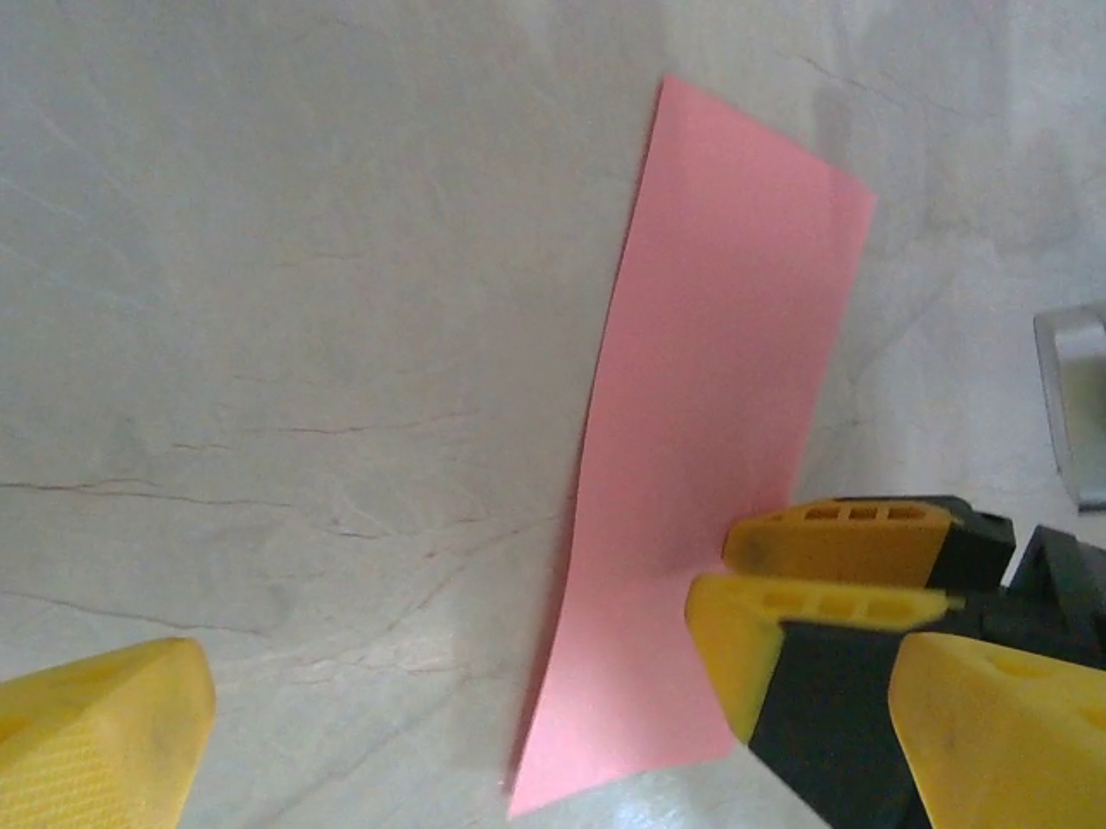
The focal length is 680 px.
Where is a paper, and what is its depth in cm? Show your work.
Location: (747, 232)
Endpoints: (619, 777), (771, 131)
Size in pixels = sqrt((771 - 619)^2 + (777 - 131)^2) = 664 px
True size ≈ 20.2 cm
Distance = focal length * true size / size in pixels = 680 * 20.2 / 664 = 20.7 cm
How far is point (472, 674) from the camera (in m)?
0.17
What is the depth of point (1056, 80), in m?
0.29
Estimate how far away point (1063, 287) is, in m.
0.35
